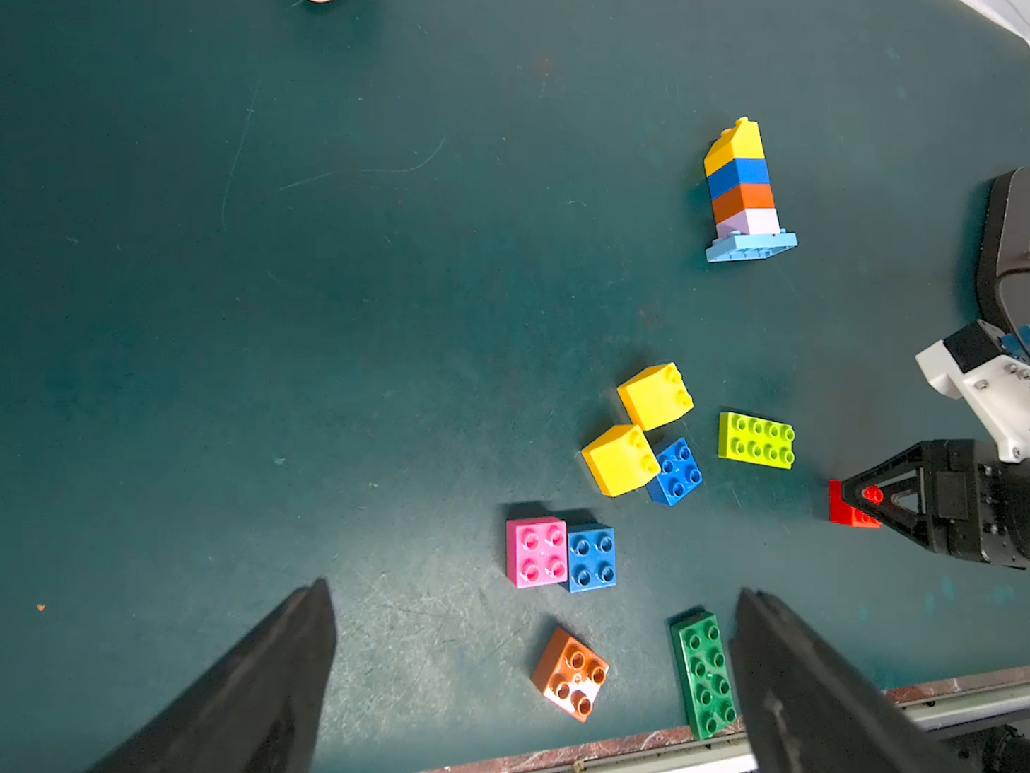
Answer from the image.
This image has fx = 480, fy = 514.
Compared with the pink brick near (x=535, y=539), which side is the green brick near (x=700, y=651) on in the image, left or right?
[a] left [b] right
b
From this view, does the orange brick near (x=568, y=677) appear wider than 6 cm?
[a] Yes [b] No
b
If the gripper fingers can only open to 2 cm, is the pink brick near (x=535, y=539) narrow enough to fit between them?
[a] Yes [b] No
b
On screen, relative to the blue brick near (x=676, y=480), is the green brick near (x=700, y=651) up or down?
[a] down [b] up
a
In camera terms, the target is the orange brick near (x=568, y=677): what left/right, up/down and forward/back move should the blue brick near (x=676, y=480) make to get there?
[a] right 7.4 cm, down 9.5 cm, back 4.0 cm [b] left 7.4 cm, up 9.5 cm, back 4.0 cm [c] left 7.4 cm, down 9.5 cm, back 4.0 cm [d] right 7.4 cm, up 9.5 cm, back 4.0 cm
c
